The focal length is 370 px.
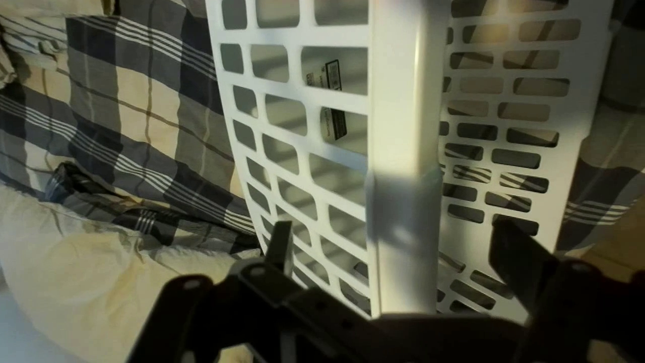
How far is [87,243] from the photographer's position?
2.466 feet

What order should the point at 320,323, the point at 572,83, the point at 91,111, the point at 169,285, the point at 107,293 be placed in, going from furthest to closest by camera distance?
the point at 91,111, the point at 107,293, the point at 572,83, the point at 169,285, the point at 320,323

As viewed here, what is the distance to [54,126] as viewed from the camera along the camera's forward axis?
2.997 feet

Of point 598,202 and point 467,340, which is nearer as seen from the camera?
point 467,340

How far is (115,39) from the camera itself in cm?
71.1

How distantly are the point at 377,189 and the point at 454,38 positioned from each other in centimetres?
39.4

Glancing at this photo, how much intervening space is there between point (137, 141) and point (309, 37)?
0.73m

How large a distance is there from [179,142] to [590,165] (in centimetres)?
71.0

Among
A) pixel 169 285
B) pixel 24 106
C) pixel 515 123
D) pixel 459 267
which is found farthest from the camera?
pixel 24 106

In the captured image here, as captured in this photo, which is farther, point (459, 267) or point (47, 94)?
point (47, 94)

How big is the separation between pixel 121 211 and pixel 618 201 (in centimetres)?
94.8

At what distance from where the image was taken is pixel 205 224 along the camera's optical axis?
817 millimetres

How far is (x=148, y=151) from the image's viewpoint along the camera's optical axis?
82.0cm

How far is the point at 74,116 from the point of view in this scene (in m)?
0.87

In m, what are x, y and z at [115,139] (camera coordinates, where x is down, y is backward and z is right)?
(-0.100, -0.842, -0.476)

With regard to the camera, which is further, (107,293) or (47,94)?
(47,94)

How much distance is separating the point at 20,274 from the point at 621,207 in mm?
1130

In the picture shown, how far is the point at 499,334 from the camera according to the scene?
9.0 cm

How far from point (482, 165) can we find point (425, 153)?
0.43 metres

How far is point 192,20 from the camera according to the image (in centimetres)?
62.9

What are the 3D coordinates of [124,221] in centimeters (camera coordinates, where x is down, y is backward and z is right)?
(8.3, -82.0, -44.4)

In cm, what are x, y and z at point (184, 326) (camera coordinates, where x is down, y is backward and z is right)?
(3.5, -9.0, -3.4)

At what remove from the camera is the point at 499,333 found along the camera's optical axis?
0.296ft
